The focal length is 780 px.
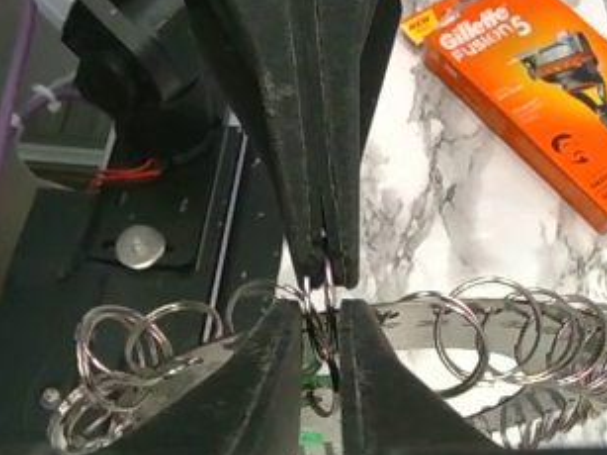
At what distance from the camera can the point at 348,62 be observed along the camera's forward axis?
0.135m

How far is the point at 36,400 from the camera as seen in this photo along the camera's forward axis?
0.443 metres

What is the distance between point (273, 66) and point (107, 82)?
302 millimetres

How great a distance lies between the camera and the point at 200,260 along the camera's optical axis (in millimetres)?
481

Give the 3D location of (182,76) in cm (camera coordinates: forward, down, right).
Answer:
(41.0, -7.9, -6.3)

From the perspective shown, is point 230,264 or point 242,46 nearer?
point 242,46

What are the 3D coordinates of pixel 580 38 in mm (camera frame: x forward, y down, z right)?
(521, -130, 191)

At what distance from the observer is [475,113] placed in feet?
1.714

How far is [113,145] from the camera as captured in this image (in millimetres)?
519

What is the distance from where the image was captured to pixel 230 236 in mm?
493

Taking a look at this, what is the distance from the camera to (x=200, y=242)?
0.483 meters

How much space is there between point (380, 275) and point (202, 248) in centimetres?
11.1

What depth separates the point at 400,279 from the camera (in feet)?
1.534

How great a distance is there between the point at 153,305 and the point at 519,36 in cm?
30.2

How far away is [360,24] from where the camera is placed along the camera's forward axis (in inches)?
5.27

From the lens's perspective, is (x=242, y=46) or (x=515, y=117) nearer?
(x=242, y=46)

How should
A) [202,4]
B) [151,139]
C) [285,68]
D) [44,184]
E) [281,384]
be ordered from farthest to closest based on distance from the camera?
[44,184] → [151,139] → [202,4] → [285,68] → [281,384]

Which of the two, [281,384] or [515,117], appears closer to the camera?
[281,384]

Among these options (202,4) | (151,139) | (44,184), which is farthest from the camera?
(44,184)

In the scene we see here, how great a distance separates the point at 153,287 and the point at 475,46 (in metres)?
0.267

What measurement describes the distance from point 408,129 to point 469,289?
123 mm

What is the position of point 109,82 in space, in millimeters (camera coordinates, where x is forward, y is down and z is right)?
(414, -77, -102)

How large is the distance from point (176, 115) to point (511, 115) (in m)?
0.211
